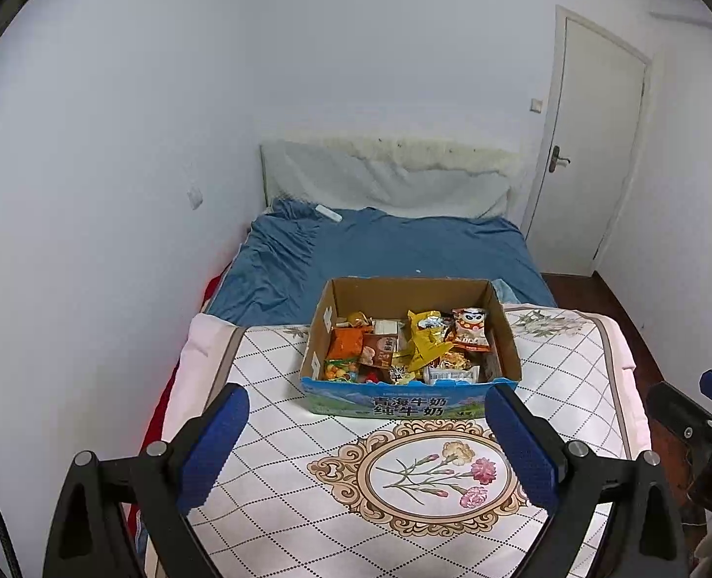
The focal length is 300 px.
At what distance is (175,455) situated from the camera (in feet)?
0.21

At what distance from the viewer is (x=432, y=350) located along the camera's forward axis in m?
0.47

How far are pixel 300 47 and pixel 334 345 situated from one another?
1578 millimetres

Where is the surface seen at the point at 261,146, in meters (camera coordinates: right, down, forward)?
(-0.550, -0.824, 1.543)

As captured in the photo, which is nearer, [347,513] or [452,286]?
[347,513]

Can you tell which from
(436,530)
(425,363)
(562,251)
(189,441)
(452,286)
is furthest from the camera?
(562,251)

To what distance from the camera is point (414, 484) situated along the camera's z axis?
0.37 meters

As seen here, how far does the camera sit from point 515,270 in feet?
4.18

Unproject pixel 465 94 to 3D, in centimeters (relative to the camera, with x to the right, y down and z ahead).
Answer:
(59.6, -108.9, 134.0)

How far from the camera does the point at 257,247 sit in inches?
52.51

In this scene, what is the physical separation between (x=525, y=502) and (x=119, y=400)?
3.086 feet

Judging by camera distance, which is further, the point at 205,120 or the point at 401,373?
the point at 205,120

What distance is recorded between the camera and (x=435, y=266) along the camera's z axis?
1325 mm

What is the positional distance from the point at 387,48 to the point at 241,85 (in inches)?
30.64

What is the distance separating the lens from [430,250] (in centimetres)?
141.8

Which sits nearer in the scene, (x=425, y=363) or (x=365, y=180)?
(x=425, y=363)

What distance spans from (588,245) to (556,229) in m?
0.40

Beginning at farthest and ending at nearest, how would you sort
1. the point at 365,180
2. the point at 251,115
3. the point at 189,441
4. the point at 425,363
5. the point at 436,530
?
the point at 365,180
the point at 251,115
the point at 425,363
the point at 436,530
the point at 189,441

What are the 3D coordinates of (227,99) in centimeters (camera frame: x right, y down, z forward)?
(-58.6, -85.9, 106.9)

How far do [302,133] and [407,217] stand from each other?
783mm

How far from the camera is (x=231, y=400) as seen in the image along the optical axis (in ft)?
0.32

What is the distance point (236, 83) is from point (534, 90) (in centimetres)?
162.4

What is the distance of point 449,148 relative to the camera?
1504 millimetres
